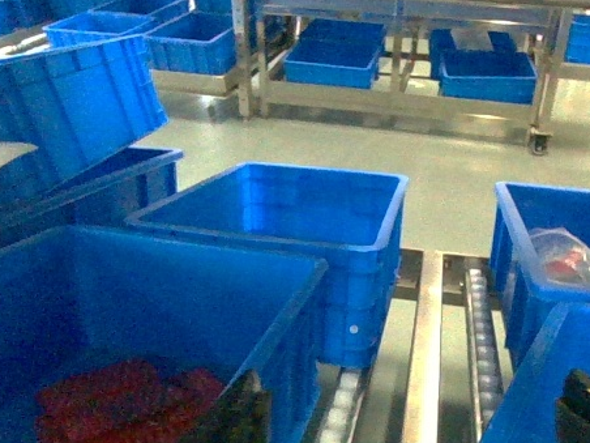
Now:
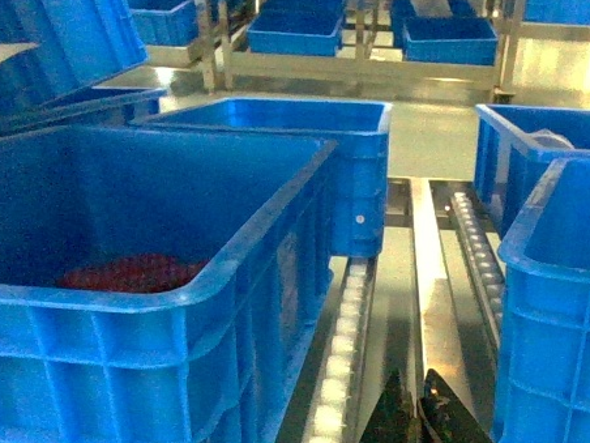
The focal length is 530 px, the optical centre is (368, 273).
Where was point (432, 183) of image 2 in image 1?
[447, 257]
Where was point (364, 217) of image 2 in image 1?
[359, 328]
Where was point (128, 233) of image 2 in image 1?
[119, 332]
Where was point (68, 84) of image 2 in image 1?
[78, 165]
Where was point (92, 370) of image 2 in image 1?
out of view
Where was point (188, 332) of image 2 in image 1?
out of view
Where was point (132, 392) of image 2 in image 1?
out of view
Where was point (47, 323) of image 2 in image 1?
out of view
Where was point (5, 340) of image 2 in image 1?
out of view
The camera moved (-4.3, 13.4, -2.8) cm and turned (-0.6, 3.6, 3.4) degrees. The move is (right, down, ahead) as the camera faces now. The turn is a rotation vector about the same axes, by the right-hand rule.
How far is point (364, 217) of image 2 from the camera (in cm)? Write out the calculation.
Same point in image 1: (359, 328)
Lens distortion: small
Without the rotation = (359, 328) rotated by (0.6, -3.6, -3.4) degrees = (329, 324)
Shift in y = 324 − 217 = 107 px
Pixels from centre = 324 − 273 = 51 px
Depth = (focal length × move down − pixels from centre × move ahead) ÷ shift = (530 × 13.4 − 51 × (-2.8)) ÷ 107 = (7102 − (-142.8)) ÷ 107 = 7244.8 ÷ 107 = 67.7 cm
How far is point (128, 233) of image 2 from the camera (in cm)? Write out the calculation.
Same point in image 1: (119, 332)
Lens distortion: small
Without the rotation = (119, 332) rotated by (0.6, -3.6, -3.4) degrees = (81, 344)
Shift in y = 344 − 233 = 111 px
Pixels from centre = 344 − 273 = 71 px
Depth = (focal length × move down − pixels from centre × move ahead) ÷ shift = (530 × 13.4 − 71 × (-2.8)) ÷ 111 = (7102 − (-198.8)) ÷ 111 = 7300.8 ÷ 111 = 65.8 cm
